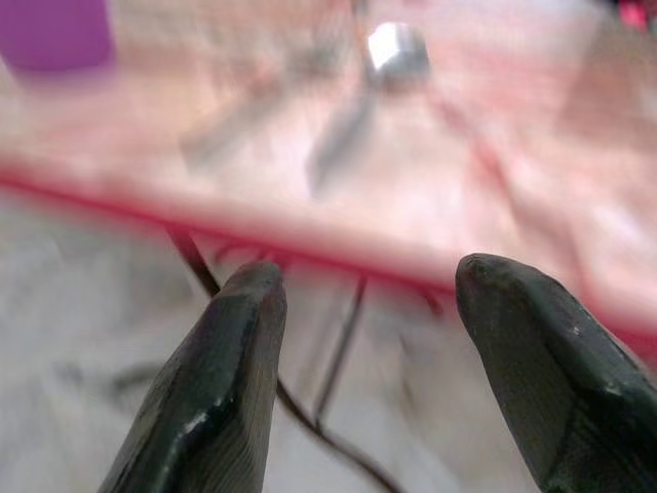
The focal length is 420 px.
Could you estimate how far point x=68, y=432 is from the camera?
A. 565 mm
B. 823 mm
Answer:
B. 823 mm
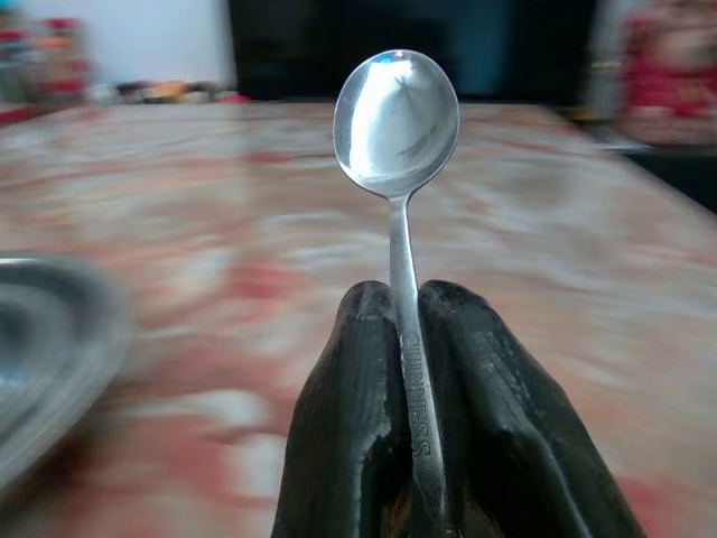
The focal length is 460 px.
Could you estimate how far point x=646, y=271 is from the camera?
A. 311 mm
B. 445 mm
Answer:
A. 311 mm
